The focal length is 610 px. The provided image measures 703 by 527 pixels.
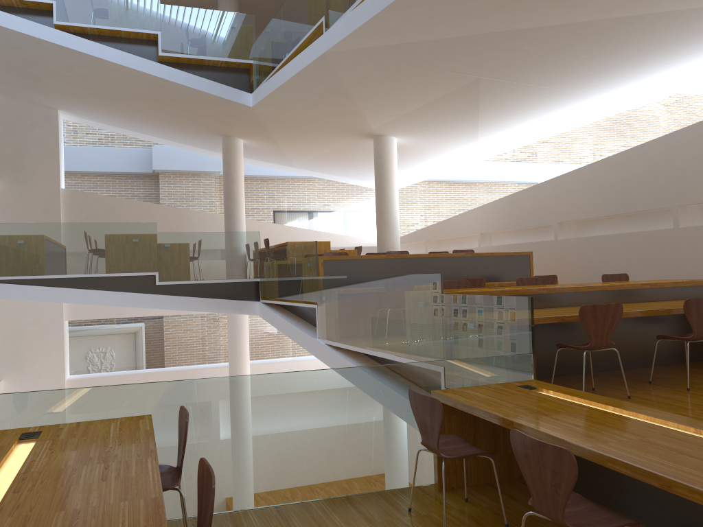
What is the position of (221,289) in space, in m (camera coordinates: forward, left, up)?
(9.98, 2.13, -0.43)

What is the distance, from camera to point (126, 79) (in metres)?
9.97

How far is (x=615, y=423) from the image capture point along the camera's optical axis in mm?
2813

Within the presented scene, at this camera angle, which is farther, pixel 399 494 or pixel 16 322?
pixel 16 322

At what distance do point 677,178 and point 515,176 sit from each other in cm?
345

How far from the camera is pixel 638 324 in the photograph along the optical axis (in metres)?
5.65

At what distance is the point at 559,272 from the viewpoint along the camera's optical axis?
30.5ft

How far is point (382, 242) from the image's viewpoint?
11.0m

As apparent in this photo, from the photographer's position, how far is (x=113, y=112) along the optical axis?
12.3 metres

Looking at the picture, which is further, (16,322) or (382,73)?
(16,322)

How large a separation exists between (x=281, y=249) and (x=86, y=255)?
2945 millimetres

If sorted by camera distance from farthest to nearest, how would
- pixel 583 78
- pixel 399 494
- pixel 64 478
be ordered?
pixel 583 78, pixel 399 494, pixel 64 478

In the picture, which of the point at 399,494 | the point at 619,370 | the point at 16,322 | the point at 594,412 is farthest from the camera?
the point at 16,322

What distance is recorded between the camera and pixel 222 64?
1003 centimetres

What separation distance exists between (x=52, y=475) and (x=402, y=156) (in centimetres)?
1082

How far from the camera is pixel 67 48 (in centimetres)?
911

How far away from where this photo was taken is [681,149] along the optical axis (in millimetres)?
7192

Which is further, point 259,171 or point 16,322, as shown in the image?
point 259,171

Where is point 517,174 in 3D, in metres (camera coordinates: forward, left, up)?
(10.43, -2.85, 1.52)

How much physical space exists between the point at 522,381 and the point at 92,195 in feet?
38.4

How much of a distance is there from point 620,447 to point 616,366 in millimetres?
3393

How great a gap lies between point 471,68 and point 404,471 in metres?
5.27

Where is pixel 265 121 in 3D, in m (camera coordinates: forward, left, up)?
(10.82, 1.53, 2.52)
